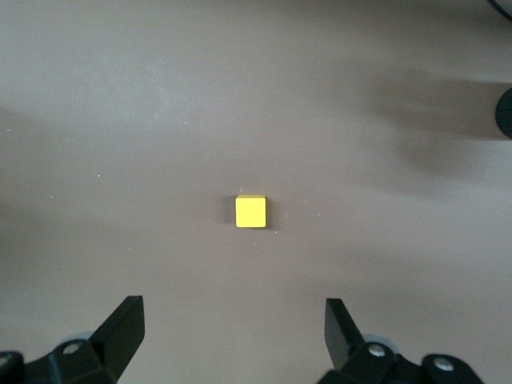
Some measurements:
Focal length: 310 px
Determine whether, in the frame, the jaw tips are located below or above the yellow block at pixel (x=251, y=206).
Below.
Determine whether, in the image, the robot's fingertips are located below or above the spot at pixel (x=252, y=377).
Above.
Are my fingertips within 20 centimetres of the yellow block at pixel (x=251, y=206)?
No.
